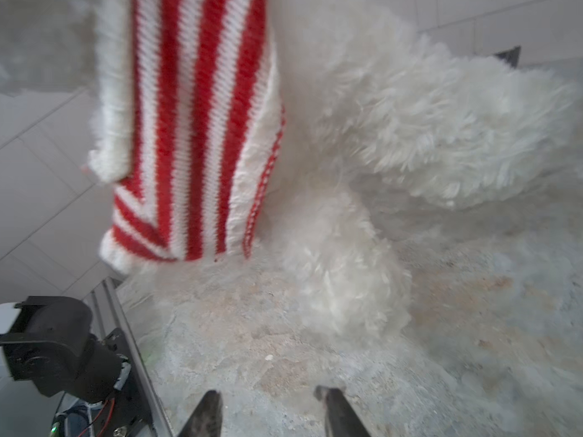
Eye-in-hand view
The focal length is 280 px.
How far do you reckon pixel column 420, row 433 is from the bear leg seen at column 442, row 141 (centimetres)? Digits only.
Answer:
20.8
How far do you reckon pixel column 286, row 324 is from pixel column 65, row 293 (centimetres)? Digits only.
Answer:
54.3
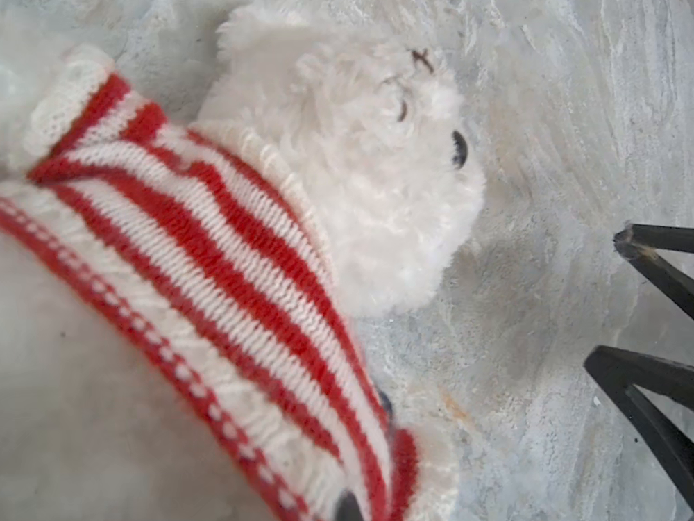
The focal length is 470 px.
How far do you reckon pixel column 543, row 44 is from the red-and-white striped sweater seen at column 201, row 254 (centimetres)? Digits only.
Answer:
37.7
How far do you reckon pixel column 509, row 286 is from pixel column 449, row 485 (centimetres)? Digits only.
Answer:
17.8
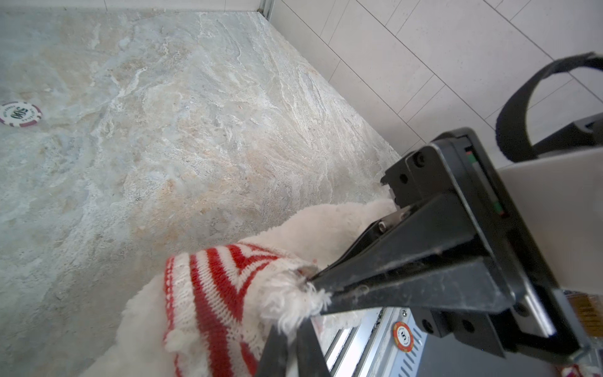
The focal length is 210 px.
How far do you reckon pixel column 185, row 280 is from the striped sweater seen at column 222, row 287 (centimetres)? Digits only.
Answer:
2.3
How far do you reckon pixel column 103, row 270 is from pixel column 81, row 27 (centimetres)? Digits only.
Answer:
43.1
